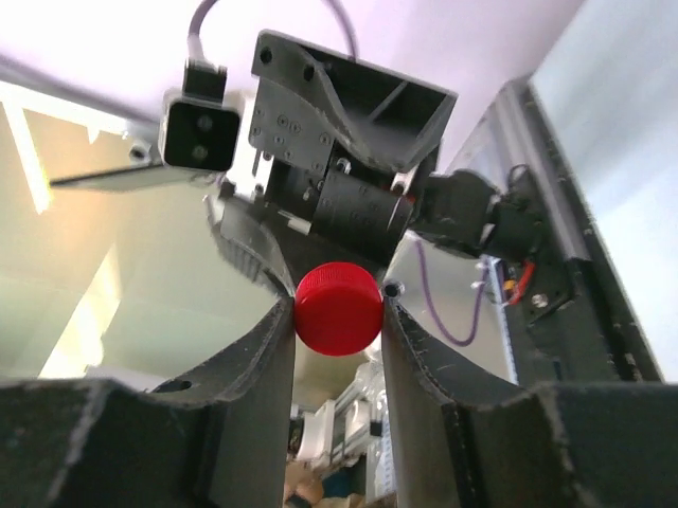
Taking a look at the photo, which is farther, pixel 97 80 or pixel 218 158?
pixel 97 80

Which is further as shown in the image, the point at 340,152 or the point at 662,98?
the point at 662,98

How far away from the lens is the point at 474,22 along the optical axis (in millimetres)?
599

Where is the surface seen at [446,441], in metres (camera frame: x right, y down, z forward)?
(0.013, 0.024, 0.054)

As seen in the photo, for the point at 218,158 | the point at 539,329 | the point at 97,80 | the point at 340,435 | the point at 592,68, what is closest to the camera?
the point at 218,158

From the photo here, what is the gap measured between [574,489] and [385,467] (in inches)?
30.74

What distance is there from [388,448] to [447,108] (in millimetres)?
139

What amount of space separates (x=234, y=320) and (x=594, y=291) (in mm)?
992

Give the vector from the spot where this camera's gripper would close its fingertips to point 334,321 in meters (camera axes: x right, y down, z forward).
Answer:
(-0.002, 0.004, -0.013)

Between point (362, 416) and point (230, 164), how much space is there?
2.454 feet

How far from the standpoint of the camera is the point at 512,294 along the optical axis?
503 mm

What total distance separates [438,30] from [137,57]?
0.497 metres

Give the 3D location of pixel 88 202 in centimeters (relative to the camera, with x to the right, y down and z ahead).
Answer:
(-59.6, -12.6, 95.8)

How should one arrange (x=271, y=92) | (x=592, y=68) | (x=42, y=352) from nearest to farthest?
1. (x=271, y=92)
2. (x=592, y=68)
3. (x=42, y=352)

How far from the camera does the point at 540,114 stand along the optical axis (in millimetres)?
558

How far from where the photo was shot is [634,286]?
0.354 m

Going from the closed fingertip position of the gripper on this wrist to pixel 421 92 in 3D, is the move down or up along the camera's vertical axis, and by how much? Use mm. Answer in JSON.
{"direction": "up", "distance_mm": 90}

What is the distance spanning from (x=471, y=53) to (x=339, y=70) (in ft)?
1.739

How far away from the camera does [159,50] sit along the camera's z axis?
0.682 meters

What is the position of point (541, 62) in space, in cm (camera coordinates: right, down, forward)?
(28.4, -27.8, 58.8)

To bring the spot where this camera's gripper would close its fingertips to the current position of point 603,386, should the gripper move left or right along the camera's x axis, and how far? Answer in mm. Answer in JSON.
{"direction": "right", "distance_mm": 23}

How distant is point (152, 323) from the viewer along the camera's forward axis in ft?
4.031

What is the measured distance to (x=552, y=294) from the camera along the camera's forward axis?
1.415 feet

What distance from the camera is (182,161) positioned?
0.244 m

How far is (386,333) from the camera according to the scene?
103mm

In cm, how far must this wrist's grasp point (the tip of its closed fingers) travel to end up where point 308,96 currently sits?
10.2

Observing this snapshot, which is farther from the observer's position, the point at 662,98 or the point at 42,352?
the point at 42,352
